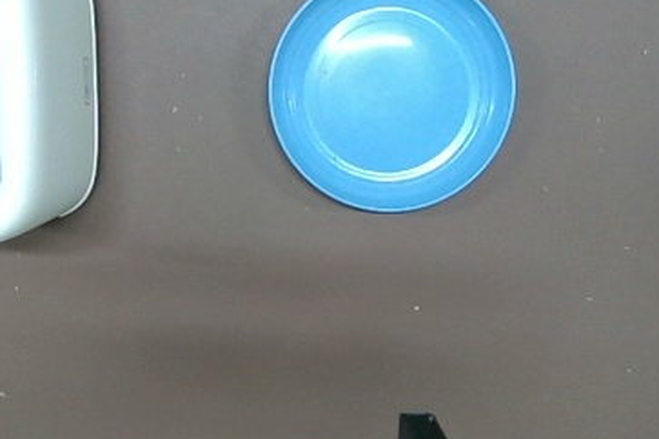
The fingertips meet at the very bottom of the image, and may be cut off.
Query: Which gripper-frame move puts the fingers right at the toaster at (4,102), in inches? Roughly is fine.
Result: Left by 5 in, up by 3 in, forward by 11 in
